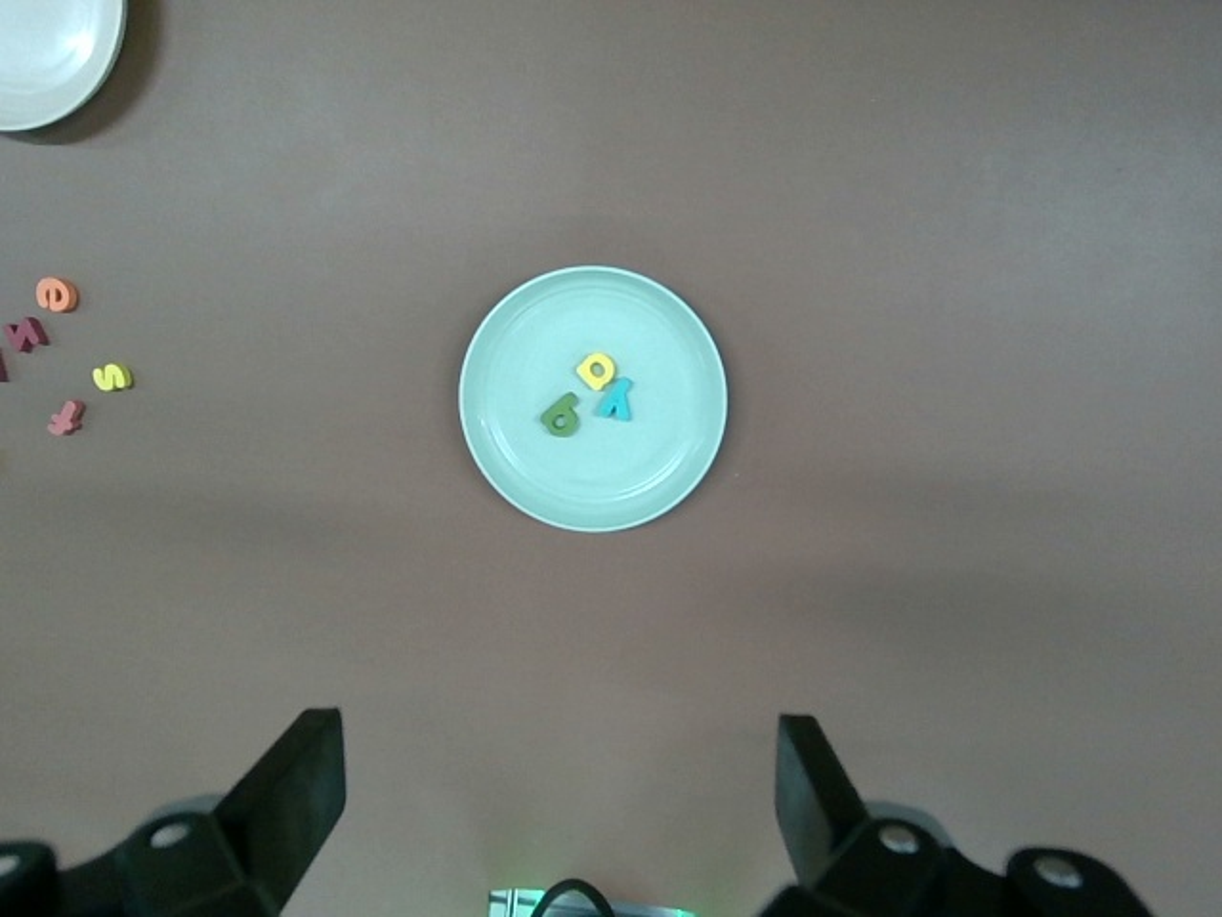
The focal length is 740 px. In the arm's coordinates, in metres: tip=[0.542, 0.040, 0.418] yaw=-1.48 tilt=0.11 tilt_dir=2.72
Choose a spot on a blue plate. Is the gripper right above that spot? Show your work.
Blue plate: at (634, 449)
Where the gripper would land: (626, 423)
Offset right in the picture ≈ 0.006 m
Offset up in the picture ≈ -0.021 m
Picture right, in the arm's axes = (cos(yaw), sin(yaw)) = (cos(-1.48), sin(-1.48)) = (0.091, -0.996)
Picture up, in the arm's axes = (-sin(yaw), cos(yaw)) = (0.996, 0.091)
Move = offset right × picture right + offset up × picture up = 0.006 × (0.091, -0.996) + (-0.021) × (0.996, 0.091) = (-0.020, -0.008) m
New position = tip + move = (0.542, 0.040) + (-0.020, -0.008) = (0.522, 0.032) m
Distance to move = √((-0.020)² + (-0.008)²) = 0.022 m
Lined up (within 0.02 m)? 0.022 ≥ 0.02, so no
